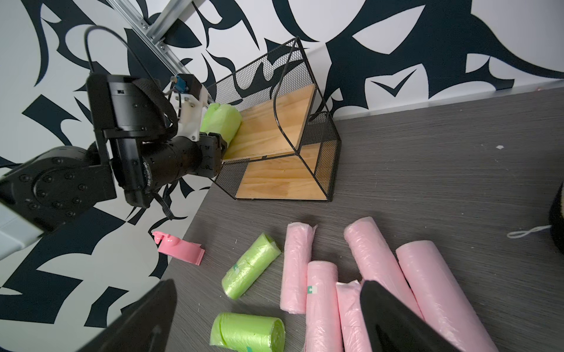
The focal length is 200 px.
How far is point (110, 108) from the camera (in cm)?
20.8
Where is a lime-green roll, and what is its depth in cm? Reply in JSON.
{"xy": [263, 252], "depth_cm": 39.9}
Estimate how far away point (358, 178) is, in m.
0.417
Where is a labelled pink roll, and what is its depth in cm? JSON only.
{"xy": [449, 314], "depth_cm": 21.8}
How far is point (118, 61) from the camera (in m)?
0.564
